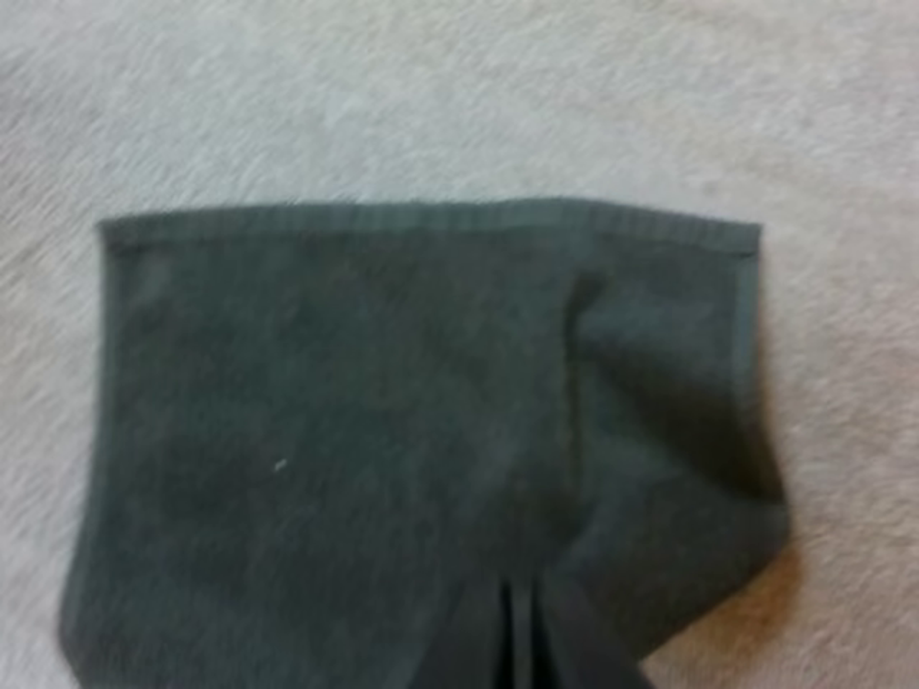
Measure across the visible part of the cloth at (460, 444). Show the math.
Physical size ≈ 23.6 cm
Edge pixels: (95, 444), (770, 444)
Apparent size = 770 - 95 = 675 px
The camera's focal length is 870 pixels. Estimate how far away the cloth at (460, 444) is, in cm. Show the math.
Distance = focal length × physical size / apparent size = 870 × 23.6 / 675 = 30.4 cm
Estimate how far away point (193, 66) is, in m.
0.318
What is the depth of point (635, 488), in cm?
29.4
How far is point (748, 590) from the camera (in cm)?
29.2
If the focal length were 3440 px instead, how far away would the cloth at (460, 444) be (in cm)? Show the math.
Distance = focal length × physical size / apparent size = 3440 × 23.6 / 675 = 120.3 cm
